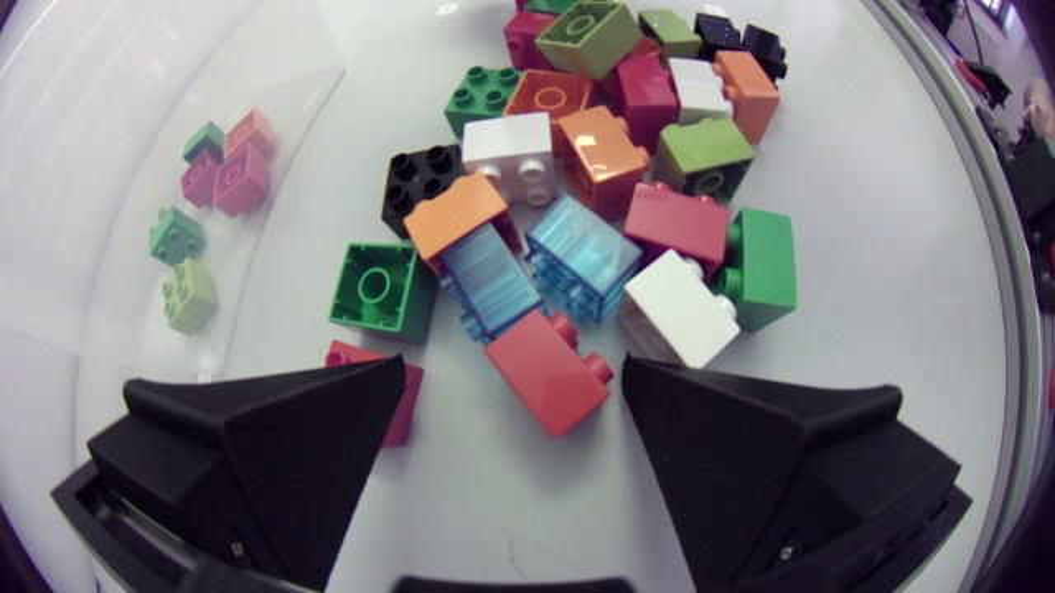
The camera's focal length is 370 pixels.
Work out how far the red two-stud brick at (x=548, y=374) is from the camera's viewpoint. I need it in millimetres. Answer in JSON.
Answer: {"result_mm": 96}
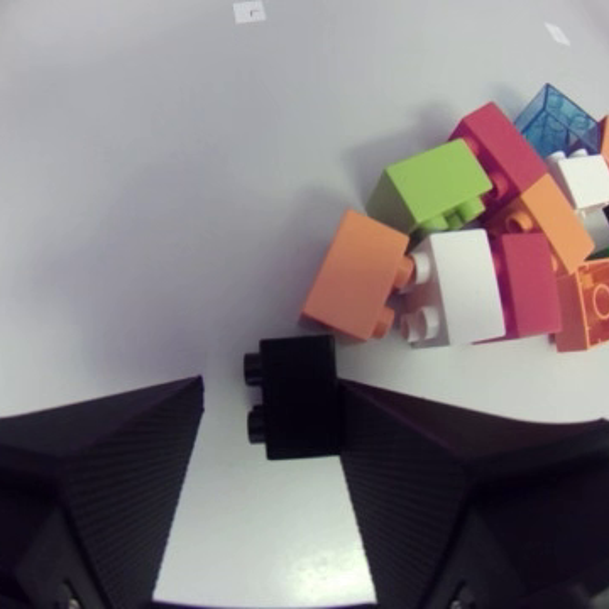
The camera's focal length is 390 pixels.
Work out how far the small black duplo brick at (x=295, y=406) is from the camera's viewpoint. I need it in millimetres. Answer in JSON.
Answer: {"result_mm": 93}
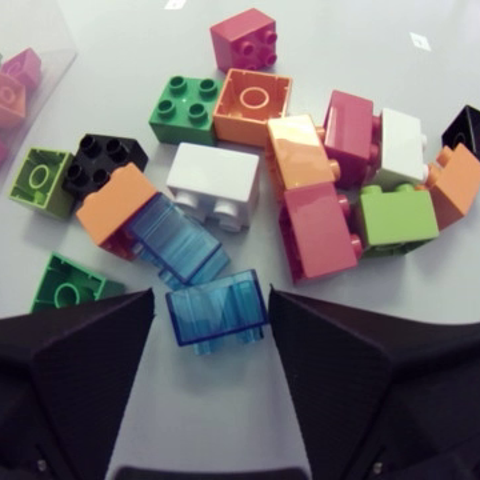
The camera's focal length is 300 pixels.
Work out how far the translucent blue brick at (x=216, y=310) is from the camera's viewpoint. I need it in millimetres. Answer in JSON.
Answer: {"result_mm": 102}
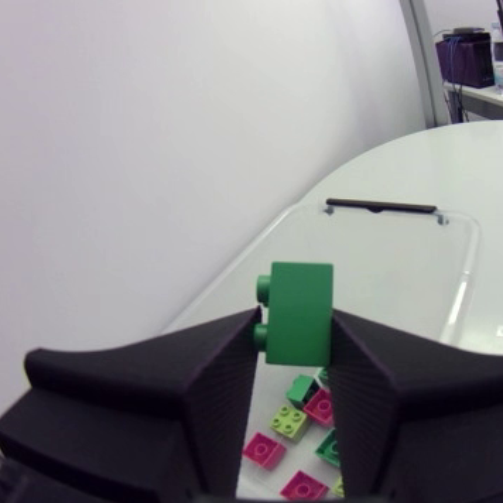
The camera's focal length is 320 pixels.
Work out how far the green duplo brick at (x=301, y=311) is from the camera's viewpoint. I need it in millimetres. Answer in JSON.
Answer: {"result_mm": 91}
